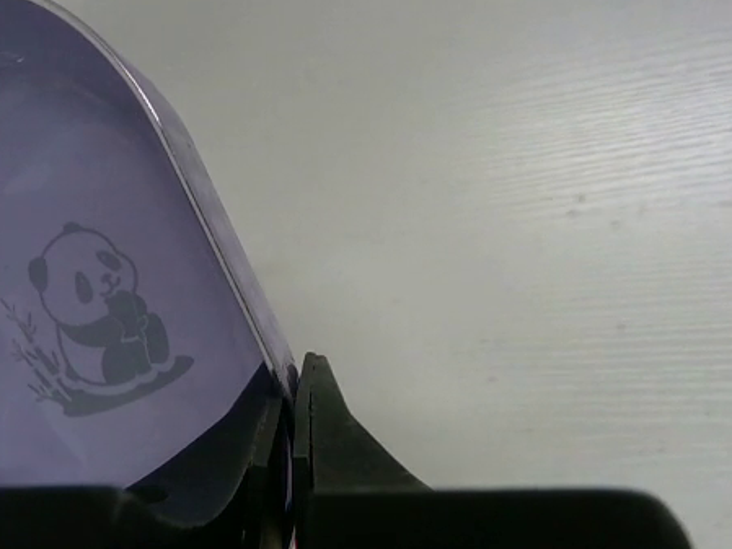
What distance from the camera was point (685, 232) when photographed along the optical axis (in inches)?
11.08

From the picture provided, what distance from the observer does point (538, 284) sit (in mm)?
295

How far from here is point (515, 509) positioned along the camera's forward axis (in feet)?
0.108

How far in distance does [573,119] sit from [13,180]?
0.753 ft

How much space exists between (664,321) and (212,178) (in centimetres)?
22.7

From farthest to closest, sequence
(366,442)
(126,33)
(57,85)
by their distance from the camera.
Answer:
(126,33), (57,85), (366,442)

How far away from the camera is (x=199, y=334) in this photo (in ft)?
0.544

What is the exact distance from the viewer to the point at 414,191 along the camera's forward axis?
311 mm

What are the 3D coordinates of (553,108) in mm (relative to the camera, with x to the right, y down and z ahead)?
(84, -74, 296)

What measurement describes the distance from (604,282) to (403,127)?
0.116m

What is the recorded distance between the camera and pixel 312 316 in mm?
321

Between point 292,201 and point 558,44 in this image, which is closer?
point 558,44

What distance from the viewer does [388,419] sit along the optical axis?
12.21 inches

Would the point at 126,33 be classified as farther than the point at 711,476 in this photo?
Yes

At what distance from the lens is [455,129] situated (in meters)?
0.307

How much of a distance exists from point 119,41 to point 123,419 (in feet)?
0.847

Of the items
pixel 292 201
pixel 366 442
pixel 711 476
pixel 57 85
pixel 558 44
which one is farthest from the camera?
pixel 292 201

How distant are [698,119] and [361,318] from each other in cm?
17.0

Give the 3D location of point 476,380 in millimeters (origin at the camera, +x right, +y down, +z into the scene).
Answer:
(51, 49, 301)

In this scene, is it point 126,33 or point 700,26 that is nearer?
point 700,26

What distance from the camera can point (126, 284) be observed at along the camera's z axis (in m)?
0.167

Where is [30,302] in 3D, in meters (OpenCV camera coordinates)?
(-0.095, 0.008, 0.176)

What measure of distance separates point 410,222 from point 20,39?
7.55 inches
